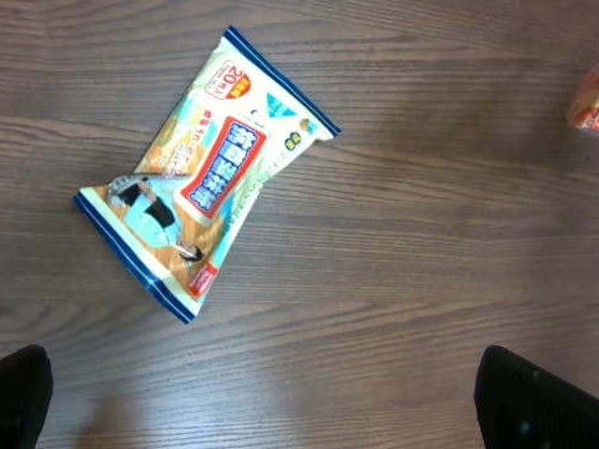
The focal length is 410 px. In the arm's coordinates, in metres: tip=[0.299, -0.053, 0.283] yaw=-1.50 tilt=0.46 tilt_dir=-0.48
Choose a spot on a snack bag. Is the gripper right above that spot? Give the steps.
Snack bag: at (167, 212)
Going straight down, the gripper lands at: (179, 248)
Gap right in the picture ≈ -0.009 m
Gap up in the picture ≈ 0.028 m
Picture right, in the arm's axes = (cos(yaw), sin(yaw)) = (cos(-1.50), sin(-1.50)) = (0.071, -0.997)
Picture up, in the arm's axes = (-sin(yaw), cos(yaw)) = (0.997, 0.071)
Move = gap right × picture right + gap up × picture up = -0.009 × (0.071, -0.997) + 0.028 × (0.997, 0.071) = (0.027, 0.011) m
Target = tip + move = (0.299, -0.053) + (0.027, 0.011) = (0.326, -0.042) m
Length of the move = √(0.027² + 0.011²) = 0.029 m
Lined up (within 0.02 m)? 0.029 ≥ 0.02, so no
